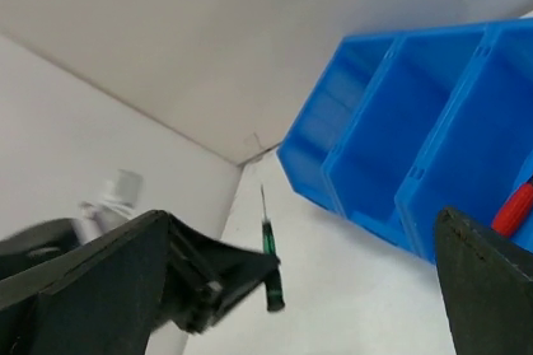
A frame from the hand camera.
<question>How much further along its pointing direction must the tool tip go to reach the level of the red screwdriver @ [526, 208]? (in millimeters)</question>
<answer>176 millimeters</answer>
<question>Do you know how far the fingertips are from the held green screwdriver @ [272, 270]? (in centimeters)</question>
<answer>32.1 centimeters</answer>
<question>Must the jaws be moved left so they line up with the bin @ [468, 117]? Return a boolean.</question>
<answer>False</answer>
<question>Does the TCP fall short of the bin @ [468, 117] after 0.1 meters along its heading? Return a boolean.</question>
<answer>True</answer>
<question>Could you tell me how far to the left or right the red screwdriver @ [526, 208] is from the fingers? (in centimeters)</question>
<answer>19.8 centimeters to the right</answer>
